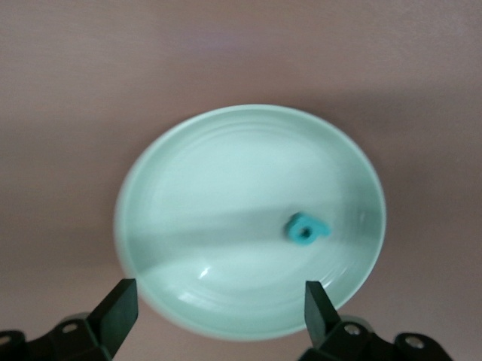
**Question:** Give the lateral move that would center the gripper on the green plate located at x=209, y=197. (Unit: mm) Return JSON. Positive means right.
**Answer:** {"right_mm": -14}

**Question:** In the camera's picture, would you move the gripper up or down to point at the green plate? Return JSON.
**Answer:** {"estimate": "up"}

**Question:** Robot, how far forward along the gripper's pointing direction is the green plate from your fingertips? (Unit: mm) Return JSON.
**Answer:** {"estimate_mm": 68}

